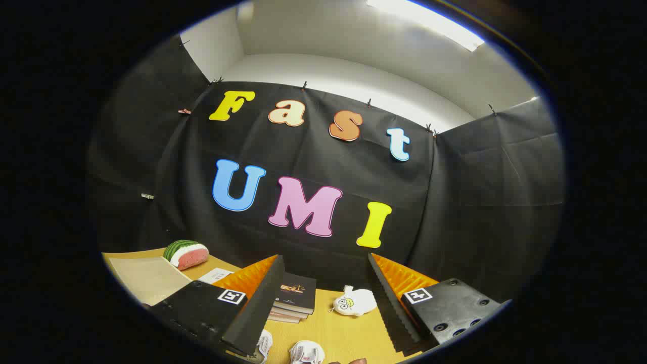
With the paper slip at (x=216, y=276) as zero, what's the depth of the surface at (x=212, y=234)? (in cm) -> 30.6 cm.
i need the depth for the surface at (x=321, y=136)
(in cm) -> 97.7 cm.
Estimate depth: the surface at (x=315, y=204). (in cm) -> 90.5 cm.
